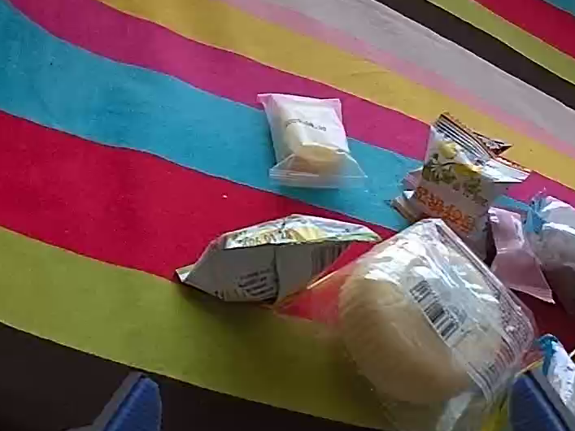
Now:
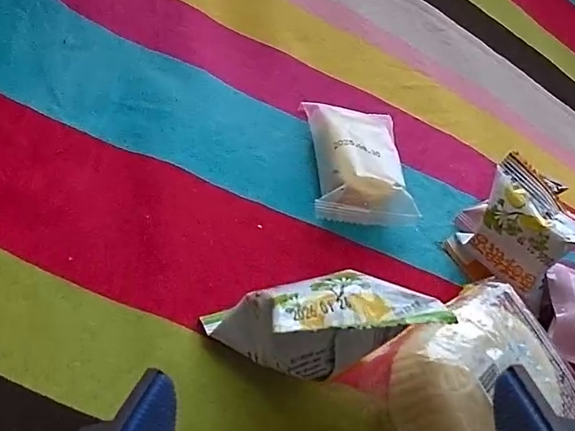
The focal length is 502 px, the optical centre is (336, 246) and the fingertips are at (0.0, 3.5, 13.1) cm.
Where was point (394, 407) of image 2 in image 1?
[344, 331]
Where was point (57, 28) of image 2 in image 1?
[44, 53]
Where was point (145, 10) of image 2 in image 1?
[117, 31]
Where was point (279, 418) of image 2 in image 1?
[245, 347]
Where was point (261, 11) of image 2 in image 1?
[219, 22]
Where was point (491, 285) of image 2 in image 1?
[425, 221]
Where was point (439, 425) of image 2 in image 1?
[379, 337]
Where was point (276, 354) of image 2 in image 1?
[234, 285]
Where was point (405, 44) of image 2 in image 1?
[353, 38]
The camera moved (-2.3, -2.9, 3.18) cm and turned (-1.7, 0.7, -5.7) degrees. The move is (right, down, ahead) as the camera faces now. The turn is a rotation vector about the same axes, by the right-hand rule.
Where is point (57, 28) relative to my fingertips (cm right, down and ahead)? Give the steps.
Same point in image 1: (44, 53)
Lens distortion: too large to triangulate
Estimated depth ≈ 21.2 cm
Right of the camera ≈ -14.4 cm
Down from the camera ≈ -11.3 cm
Offset = (right, down, depth) − fingertips = (-14.4, -11.3, 21.2) − (0.0, 3.5, 13.1) = (-14.4, -14.8, 8.1) cm
Would closing now pinch that exact spot? no
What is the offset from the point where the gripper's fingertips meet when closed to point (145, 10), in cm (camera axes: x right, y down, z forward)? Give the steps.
Same point in image 1: (117, 31)
Lens distortion: too large to triangulate
Estimated depth ≈ 24.3 cm
Right of the camera ≈ -10.7 cm
Down from the camera ≈ -13.1 cm
Offset = (right, down, depth) − fingertips = (-10.7, -13.1, 24.3) − (0.0, 3.5, 13.1) = (-10.7, -16.6, 11.2) cm
Would closing now pinch that exact spot? no
